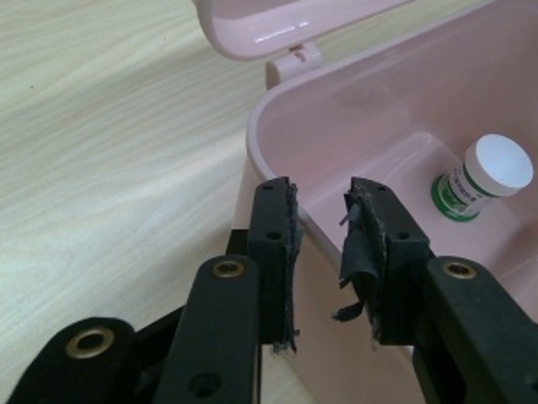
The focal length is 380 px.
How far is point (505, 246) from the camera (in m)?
0.277
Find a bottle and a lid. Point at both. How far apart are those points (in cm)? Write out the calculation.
Bottle: at (494, 172), depth ≈ 23.1 cm
Lid: at (263, 16), depth ≈ 13.7 cm
Offset across the image ≈ 14.4 cm
Depth offset = 23.1 − 13.7 = 9.4 cm
Total distance = √(offset across the image² + depth offset²) = √(14.4² + 9.4²) = 17.2 cm
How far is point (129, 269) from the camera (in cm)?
21.1
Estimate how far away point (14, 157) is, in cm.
22.6
